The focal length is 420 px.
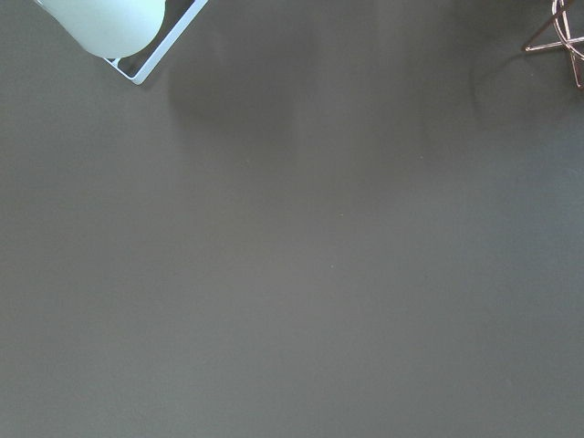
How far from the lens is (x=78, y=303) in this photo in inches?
15.79

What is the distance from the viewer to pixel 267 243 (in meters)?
0.388

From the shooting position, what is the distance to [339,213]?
384 millimetres

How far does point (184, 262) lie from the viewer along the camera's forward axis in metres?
0.394

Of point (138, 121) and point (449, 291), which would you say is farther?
point (138, 121)

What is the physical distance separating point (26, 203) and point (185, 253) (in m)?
0.167

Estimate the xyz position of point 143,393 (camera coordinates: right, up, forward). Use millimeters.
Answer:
(-137, -159, 392)

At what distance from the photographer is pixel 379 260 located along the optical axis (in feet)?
1.243

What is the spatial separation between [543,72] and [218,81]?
0.958 ft

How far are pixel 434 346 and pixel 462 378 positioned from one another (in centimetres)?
3.5

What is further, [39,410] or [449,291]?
[39,410]

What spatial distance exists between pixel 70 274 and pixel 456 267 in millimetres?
356

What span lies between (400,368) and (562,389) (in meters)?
0.138

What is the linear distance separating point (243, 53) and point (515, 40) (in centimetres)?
24.5

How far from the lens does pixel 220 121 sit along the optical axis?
397 mm

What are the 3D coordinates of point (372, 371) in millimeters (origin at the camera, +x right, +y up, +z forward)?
(71, -133, 375)

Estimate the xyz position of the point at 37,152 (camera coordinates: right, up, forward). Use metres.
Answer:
(-0.247, 0.067, 0.411)

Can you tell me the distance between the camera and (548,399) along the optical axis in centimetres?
36.2

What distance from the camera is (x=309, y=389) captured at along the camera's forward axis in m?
0.379

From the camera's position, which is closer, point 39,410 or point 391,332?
point 391,332

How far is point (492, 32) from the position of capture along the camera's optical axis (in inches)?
14.91
